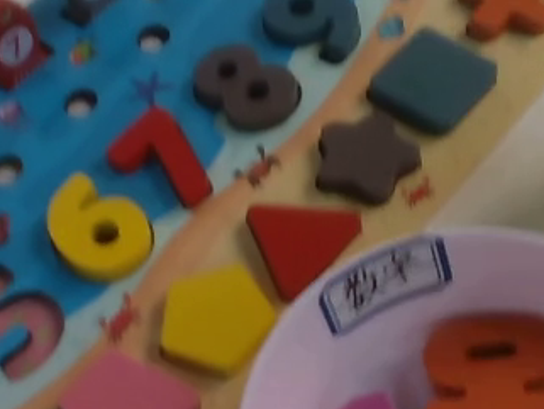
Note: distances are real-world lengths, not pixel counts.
dist the spot at pixel (183, 255) to the spot at pixel (424, 333): 83 millimetres
dist the spot at pixel (394, 17) to the spot at pixel (61, 287): 150 millimetres
dist the spot at pixel (70, 218) to the spot at pixel (529, 250): 146 millimetres
sensor-to-spot at pixel (61, 287) distance: 324 millimetres
